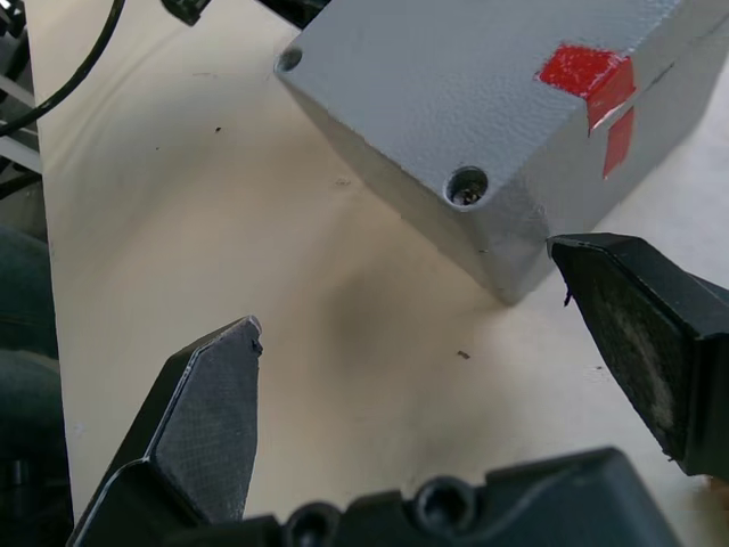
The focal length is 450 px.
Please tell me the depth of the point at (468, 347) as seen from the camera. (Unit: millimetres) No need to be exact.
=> It's about 129 mm away.
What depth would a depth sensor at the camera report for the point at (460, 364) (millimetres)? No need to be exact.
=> Looks like 128 mm.
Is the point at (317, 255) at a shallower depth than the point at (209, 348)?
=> No
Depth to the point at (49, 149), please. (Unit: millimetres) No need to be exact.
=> Close to 286 mm.
